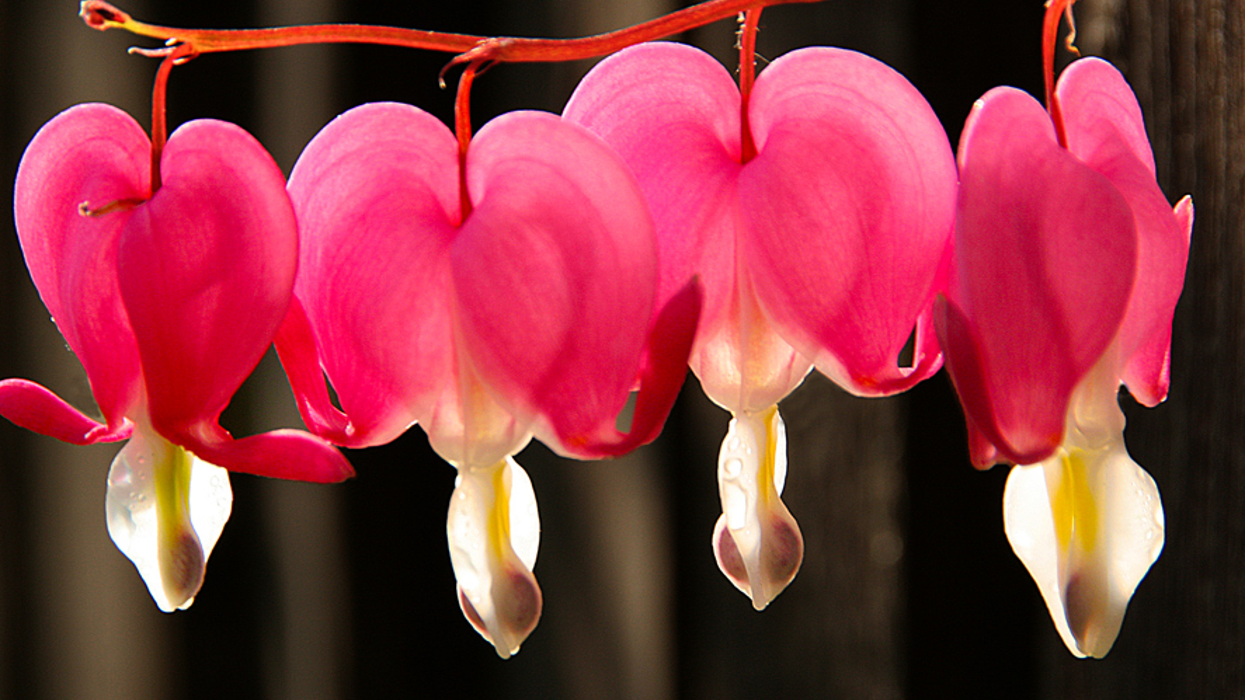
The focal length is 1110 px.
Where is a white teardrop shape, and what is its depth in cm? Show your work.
Location: (1085, 537)
Endpoints: (1071, 431), (1094, 655)
Size in the image = √((1094 − 1071)² + (655 − 431)²) = 225 px
Actual size ≈ 1.1 cm
Depth = focal length × actual size / size in the image = 1110 × 1.1 / 225 = 5.4 cm
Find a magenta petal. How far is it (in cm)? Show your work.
Location: (1030, 275)
Endpoints: (1028, 460), (1033, 101)
Size in the image = √((1033 − 1028)² + (460 − 101)²) = 359 px
Actual size ≈ 1.6 cm
Depth = focal length × actual size / size in the image = 1110 × 1.6 / 359 = 4.9 cm
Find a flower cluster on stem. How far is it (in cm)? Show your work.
Location: (625, 284)
Endpoints: (45, 303), (1185, 264)
Size in the image = √((1185 − 45)² + (303 − 264)²) = 1141 px
Actual size ≈ 5.4 cm
Depth = focal length × actual size / size in the image = 1110 × 5.4 / 1141 = 5.3 cm
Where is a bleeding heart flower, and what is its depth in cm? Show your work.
Location: (1067, 333)
Endpoints: (1063, 76), (1080, 653)
Size in the image = √((1080 − 1063)² + (653 − 76)²) = 577 px
Actual size ≈ 2.6 cm
Depth = focal length × actual size / size in the image = 1110 × 2.6 / 577 = 5.0 cm
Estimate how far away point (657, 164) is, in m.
0.057
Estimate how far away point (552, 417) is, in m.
0.051
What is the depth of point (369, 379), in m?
0.053
